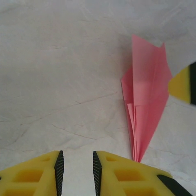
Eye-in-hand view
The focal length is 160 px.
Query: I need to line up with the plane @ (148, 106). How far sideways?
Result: 4.3 inches right
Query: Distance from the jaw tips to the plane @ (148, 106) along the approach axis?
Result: 5.6 inches
